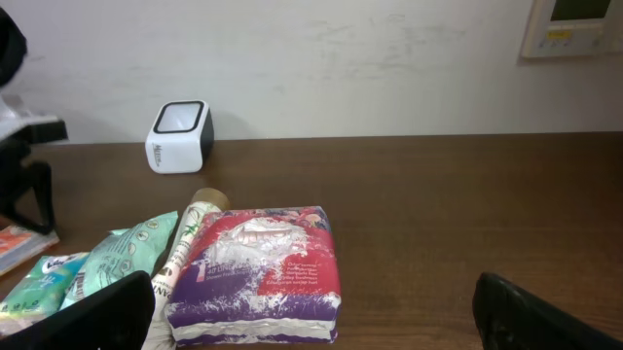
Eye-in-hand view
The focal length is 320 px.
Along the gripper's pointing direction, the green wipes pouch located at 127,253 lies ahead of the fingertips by 164mm.
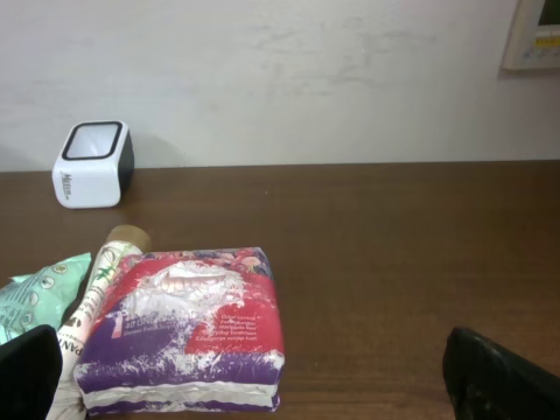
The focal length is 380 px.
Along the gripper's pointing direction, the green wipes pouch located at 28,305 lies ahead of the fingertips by 163mm.
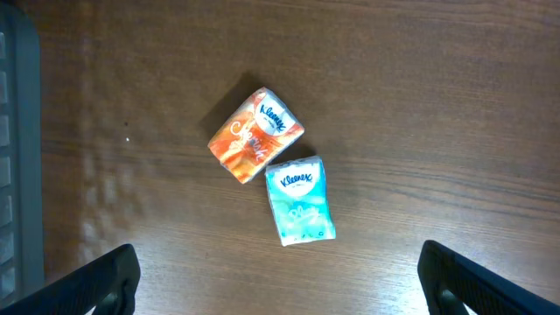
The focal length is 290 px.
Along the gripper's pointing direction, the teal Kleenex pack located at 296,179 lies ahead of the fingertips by 147mm.
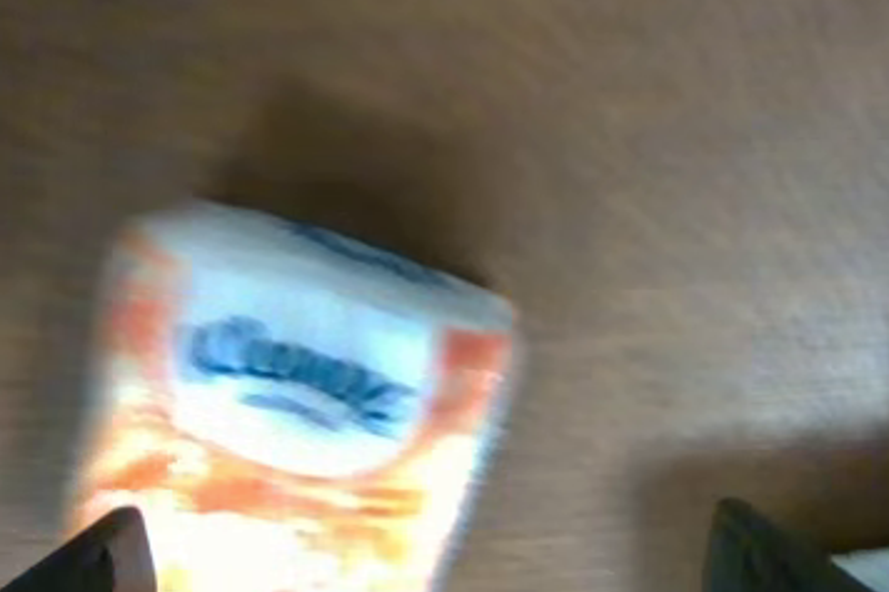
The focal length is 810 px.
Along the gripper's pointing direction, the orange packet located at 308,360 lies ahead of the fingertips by 19mm.
